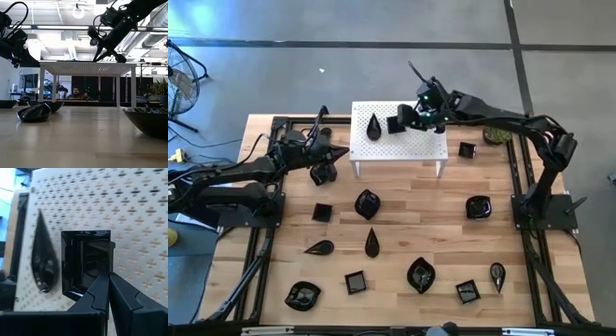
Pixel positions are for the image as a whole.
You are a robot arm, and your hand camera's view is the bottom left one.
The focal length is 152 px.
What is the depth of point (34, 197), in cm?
21.1
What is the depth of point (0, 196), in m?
2.735
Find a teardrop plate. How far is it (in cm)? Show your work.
Location: (44, 259)
Edge pixels: (37, 220), (49, 291)
Span in pixels = √((49 - 37)² + (291 - 220)²) = 72 px
Actual span ≈ 8.7 cm
Distance = focal length × actual span / span in pixels = 152 × 8.7 / 72 = 18.4 cm
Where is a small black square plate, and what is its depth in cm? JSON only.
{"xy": [83, 259], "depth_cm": 12.9}
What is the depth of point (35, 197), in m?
0.210
